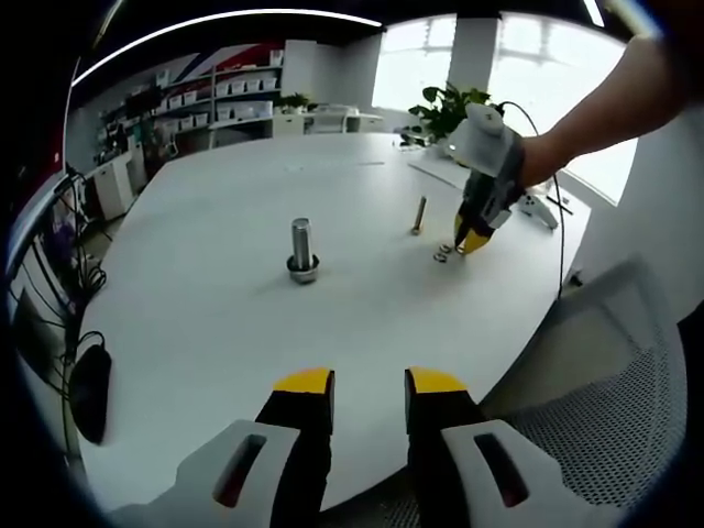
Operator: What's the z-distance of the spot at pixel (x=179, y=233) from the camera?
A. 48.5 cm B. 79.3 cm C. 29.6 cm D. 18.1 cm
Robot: C
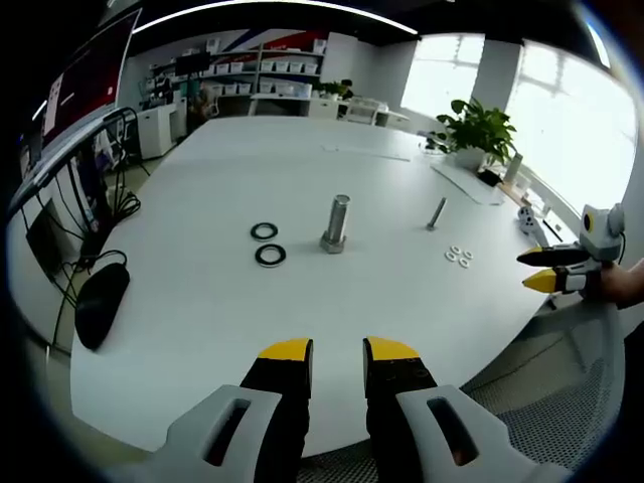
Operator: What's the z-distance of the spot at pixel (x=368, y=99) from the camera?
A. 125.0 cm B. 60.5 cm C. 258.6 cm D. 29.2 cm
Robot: C
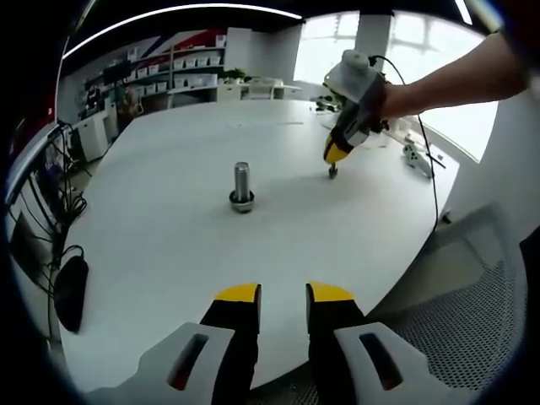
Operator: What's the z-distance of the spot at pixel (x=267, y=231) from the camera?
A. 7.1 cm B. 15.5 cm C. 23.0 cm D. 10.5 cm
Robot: C
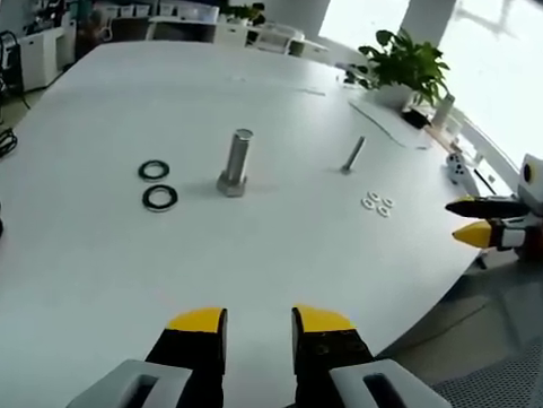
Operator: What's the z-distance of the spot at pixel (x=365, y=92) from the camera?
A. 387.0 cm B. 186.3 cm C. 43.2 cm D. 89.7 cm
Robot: D
